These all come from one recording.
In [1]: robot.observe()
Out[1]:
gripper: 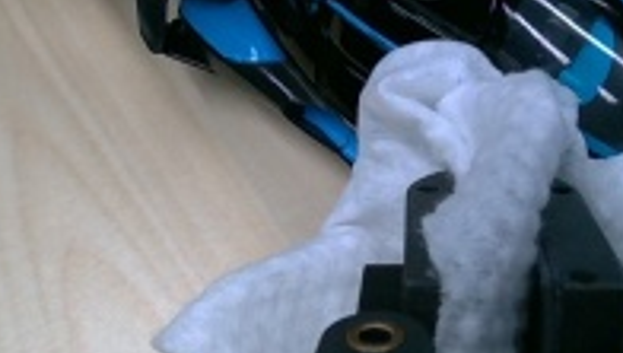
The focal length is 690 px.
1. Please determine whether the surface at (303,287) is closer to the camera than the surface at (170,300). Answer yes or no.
Yes
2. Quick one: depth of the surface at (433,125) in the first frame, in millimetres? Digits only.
101
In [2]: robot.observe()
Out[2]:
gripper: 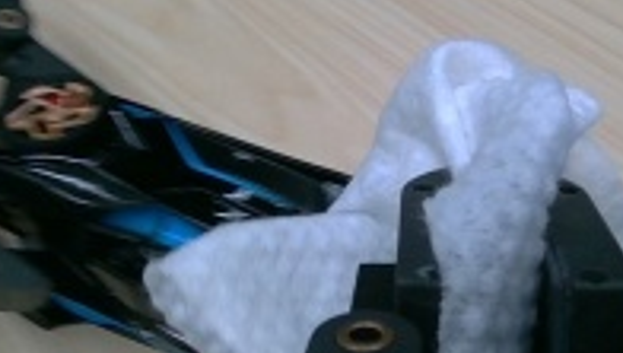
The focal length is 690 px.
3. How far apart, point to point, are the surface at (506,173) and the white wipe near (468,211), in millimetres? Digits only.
8
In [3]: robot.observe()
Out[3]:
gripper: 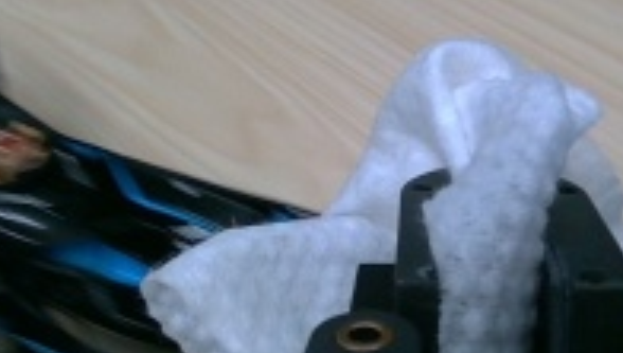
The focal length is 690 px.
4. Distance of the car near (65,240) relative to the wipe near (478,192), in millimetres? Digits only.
105
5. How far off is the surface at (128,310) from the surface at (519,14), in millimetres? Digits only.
203
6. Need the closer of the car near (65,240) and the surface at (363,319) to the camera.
surface at (363,319)
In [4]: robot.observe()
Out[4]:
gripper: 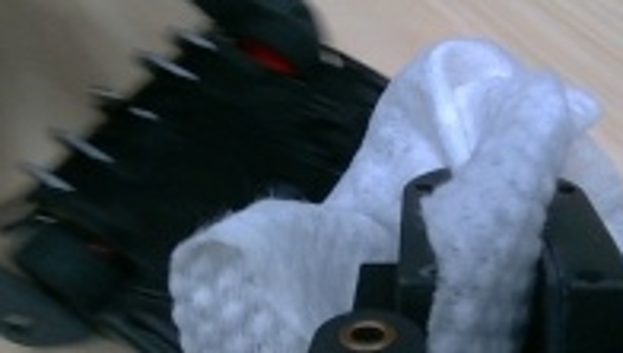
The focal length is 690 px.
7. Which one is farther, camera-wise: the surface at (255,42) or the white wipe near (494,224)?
surface at (255,42)
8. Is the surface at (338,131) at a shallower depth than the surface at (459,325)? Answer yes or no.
No
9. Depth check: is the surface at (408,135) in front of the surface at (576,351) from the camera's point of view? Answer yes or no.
No
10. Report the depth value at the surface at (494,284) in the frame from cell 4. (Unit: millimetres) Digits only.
75
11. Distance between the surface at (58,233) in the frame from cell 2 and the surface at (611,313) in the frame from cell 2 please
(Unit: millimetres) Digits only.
119
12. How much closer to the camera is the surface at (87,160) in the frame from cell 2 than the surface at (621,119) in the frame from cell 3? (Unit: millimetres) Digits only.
81
